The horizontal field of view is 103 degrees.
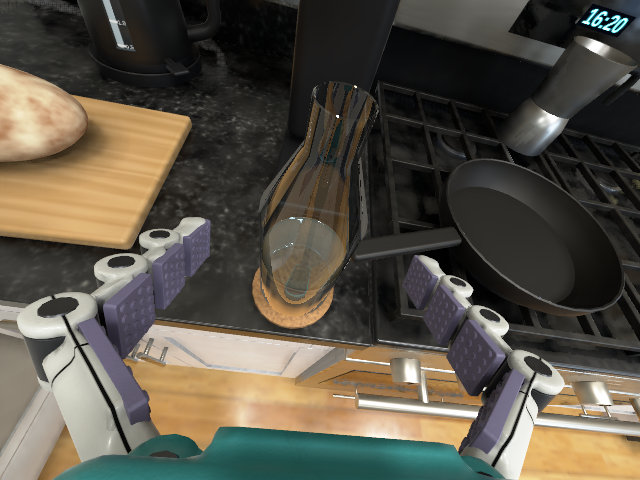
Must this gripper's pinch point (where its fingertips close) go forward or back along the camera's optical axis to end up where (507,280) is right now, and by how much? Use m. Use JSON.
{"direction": "forward", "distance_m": 0.126}

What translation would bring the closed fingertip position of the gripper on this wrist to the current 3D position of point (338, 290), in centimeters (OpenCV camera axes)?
(2.7, 5.4, 16.7)

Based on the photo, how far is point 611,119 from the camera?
24.72 inches

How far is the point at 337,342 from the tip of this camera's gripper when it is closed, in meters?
0.173

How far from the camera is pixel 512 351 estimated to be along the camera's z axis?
89 millimetres

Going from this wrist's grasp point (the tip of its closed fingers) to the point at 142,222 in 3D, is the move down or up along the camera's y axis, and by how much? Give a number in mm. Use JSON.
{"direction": "up", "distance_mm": 29}

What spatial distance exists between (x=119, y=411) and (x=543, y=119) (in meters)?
0.662

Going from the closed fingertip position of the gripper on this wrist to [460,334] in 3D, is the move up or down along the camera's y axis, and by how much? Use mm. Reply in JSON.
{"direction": "down", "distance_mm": 30}

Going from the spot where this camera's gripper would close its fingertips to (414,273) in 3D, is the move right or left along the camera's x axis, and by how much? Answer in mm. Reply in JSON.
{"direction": "right", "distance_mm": 58}

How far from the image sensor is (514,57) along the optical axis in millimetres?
519

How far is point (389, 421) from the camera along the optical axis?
1048mm

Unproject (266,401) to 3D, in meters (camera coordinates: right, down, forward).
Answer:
(-0.210, 0.633, 1.004)

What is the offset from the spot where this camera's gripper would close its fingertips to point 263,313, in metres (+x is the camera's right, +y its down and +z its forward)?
(-0.058, 0.071, 0.129)

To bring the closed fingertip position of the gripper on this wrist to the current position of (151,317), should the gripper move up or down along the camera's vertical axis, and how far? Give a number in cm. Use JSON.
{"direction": "down", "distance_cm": 2.0}

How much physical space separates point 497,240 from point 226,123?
0.467 metres

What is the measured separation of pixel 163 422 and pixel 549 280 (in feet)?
3.923

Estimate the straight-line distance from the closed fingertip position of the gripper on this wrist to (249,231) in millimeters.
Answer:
209

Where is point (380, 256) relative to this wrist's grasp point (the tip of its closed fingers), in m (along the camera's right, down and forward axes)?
(0.067, 0.009, 0.120)

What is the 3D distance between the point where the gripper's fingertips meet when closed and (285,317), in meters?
0.155

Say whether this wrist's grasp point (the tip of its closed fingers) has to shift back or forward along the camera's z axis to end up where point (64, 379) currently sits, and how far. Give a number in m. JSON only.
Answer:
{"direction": "back", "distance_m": 0.090}
